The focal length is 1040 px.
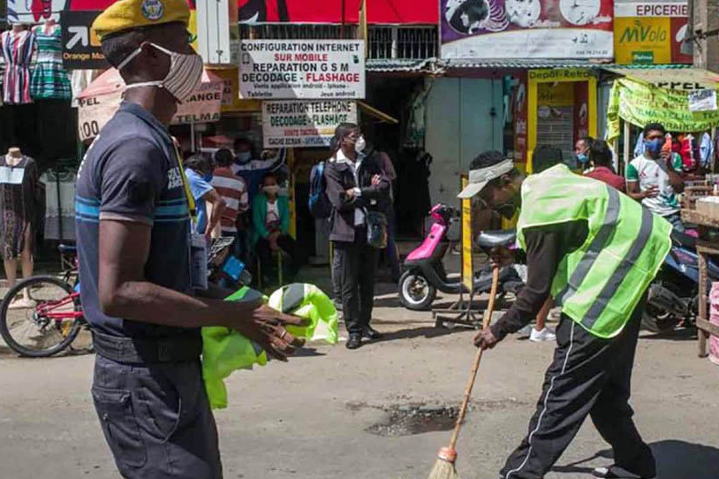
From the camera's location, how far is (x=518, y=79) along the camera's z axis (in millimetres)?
13201

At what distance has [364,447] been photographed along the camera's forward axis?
604 centimetres

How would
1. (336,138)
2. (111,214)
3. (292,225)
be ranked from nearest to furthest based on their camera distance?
1. (111,214)
2. (336,138)
3. (292,225)

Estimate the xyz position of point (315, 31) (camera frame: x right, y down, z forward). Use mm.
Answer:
(-561, -2670, 13333)

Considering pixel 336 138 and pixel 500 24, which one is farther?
pixel 500 24

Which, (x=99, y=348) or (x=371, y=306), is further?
(x=371, y=306)

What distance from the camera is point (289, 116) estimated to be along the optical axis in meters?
11.2

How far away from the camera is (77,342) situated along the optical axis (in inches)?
363

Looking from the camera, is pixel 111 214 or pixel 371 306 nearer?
pixel 111 214

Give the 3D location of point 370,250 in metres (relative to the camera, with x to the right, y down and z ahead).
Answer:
(0.10, 0.10, 9.12)

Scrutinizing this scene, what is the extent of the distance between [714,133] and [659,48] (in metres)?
1.41

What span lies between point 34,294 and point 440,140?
255 inches

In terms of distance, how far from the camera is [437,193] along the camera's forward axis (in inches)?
545

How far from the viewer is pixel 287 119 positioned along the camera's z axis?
1117 centimetres

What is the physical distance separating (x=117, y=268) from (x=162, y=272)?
171 mm

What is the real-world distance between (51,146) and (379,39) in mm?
4952

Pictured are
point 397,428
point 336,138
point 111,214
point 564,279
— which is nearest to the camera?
point 111,214

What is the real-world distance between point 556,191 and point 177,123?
289 inches

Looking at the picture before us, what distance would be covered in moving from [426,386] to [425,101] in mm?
6716

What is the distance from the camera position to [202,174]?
9782 mm

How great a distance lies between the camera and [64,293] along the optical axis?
29.1 feet

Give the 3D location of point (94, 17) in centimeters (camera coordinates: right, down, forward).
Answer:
(-275, -230, 1077)

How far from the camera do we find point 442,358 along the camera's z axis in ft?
27.9
